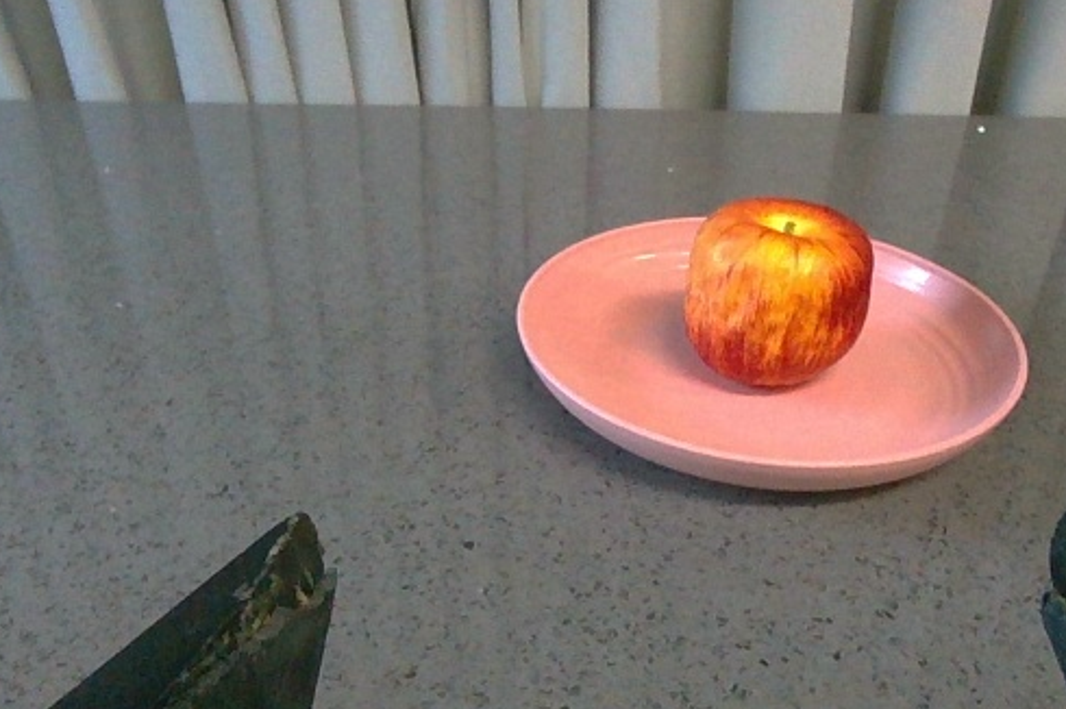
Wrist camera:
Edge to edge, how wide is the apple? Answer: Maybe 2.6 inches.
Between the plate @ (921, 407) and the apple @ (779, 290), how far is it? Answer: It comes to 3.1 inches.
